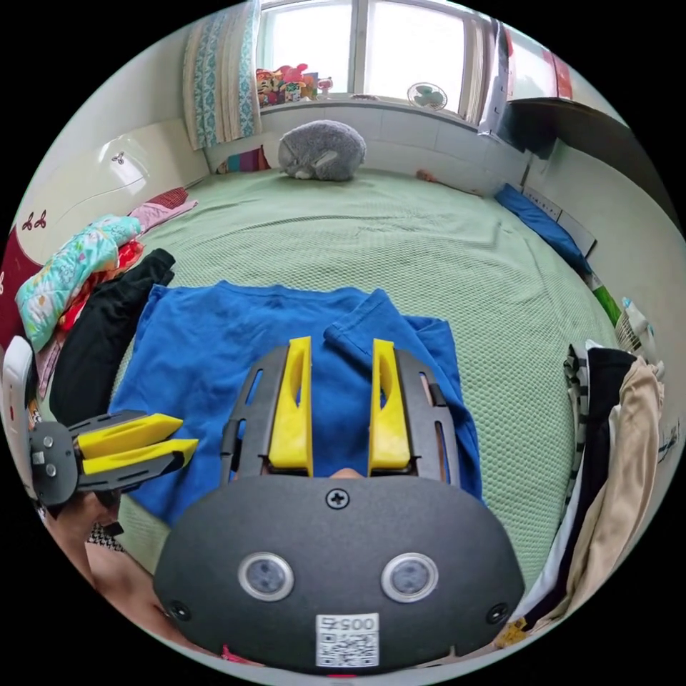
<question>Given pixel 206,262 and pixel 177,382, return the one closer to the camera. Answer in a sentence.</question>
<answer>Pixel 177,382 is the nearer one.</answer>
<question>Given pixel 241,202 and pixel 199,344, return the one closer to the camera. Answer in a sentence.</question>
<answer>Pixel 199,344 is the nearer one.</answer>
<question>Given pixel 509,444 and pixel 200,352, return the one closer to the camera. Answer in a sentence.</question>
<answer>Pixel 509,444 is the nearer one.</answer>
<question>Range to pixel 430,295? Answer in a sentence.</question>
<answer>It's 23.3cm away.</answer>
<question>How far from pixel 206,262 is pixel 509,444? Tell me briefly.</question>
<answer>Around 47.3cm.</answer>
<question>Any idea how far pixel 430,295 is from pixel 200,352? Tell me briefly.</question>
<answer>Roughly 27.9cm.</answer>
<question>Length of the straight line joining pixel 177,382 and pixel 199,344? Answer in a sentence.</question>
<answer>It comes to 5.0cm.</answer>
